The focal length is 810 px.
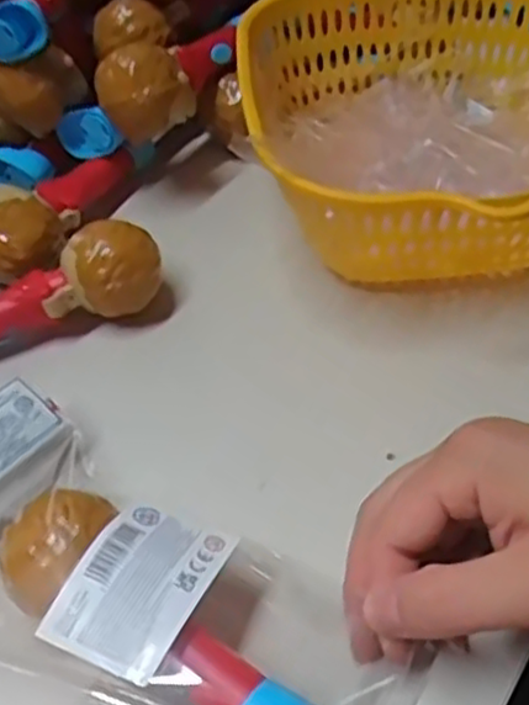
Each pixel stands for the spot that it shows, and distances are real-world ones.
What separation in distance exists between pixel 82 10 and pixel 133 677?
374 mm

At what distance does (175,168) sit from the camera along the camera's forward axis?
47.5cm

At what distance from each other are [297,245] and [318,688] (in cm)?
21.6

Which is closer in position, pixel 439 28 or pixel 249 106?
pixel 249 106

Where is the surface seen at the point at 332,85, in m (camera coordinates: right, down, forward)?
(0.040, -0.157, 0.469)

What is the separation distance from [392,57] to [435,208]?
0.180 metres

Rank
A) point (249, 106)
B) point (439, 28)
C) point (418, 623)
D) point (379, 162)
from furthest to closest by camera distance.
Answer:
point (439, 28)
point (379, 162)
point (249, 106)
point (418, 623)

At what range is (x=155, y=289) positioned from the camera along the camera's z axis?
38.7 cm

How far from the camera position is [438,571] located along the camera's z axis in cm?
25.2

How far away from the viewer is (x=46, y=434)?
329 millimetres

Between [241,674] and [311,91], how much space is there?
1.083ft

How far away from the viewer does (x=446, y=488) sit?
9.96 inches

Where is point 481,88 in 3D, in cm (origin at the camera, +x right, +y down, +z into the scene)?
(13.2, -16.1, 47.5)

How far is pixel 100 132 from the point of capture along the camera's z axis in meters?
0.430

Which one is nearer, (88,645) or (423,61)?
(88,645)

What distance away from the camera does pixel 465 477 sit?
0.820 feet

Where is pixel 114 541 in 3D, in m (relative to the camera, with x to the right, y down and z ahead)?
(-0.048, 0.062, 0.273)

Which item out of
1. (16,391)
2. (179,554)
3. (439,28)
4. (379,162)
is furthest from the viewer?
(439,28)

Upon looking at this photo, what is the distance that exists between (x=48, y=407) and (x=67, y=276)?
0.069m

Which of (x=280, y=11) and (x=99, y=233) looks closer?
(x=99, y=233)

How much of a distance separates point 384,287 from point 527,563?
0.189 m

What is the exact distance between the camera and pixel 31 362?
0.383 m

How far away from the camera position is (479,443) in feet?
0.836
